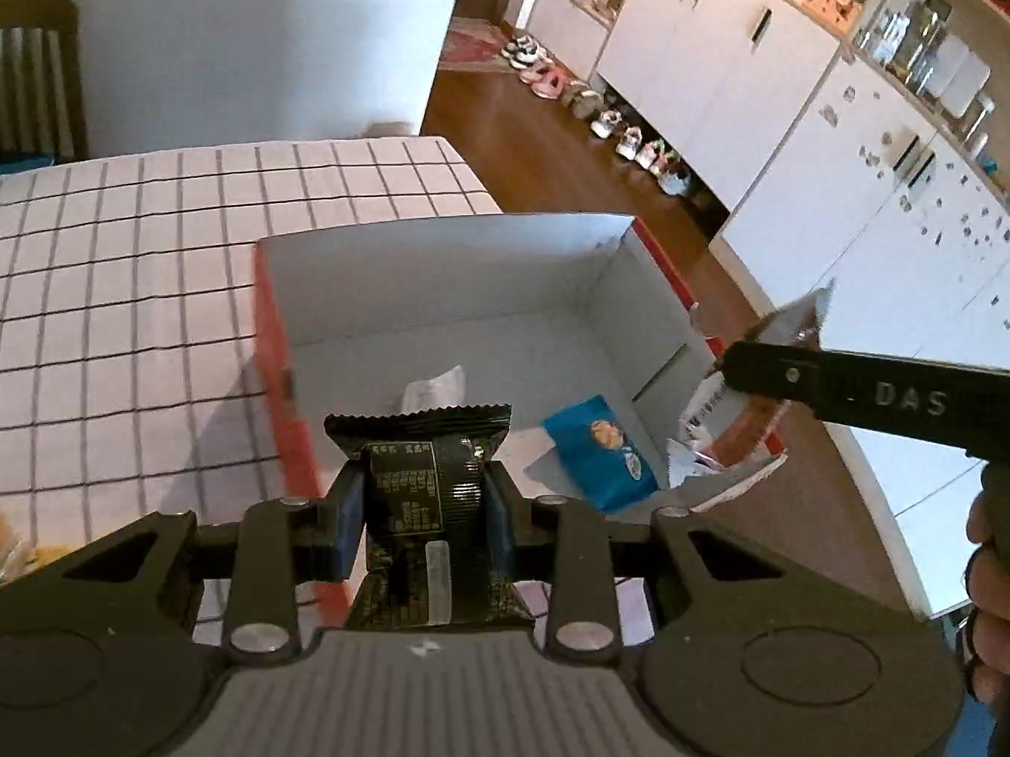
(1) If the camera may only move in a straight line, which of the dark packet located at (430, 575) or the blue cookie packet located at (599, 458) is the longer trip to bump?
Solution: the blue cookie packet
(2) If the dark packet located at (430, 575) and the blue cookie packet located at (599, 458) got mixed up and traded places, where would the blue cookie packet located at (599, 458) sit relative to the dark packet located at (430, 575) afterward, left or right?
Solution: left
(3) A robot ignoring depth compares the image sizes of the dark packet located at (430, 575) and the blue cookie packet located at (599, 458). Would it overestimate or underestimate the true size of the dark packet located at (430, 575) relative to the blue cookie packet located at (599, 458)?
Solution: overestimate
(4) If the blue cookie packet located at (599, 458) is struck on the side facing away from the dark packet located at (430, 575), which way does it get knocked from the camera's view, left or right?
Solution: left
